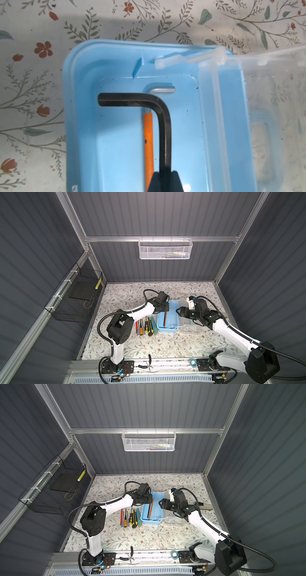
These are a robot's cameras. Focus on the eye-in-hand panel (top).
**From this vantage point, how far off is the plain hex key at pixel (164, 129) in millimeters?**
Around 87 millimeters

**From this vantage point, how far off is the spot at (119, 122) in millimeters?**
Around 169 millimeters

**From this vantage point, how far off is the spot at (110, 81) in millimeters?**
Around 171 millimeters

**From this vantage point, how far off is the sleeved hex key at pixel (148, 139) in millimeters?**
Around 170 millimeters

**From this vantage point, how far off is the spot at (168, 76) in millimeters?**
Around 190 millimeters

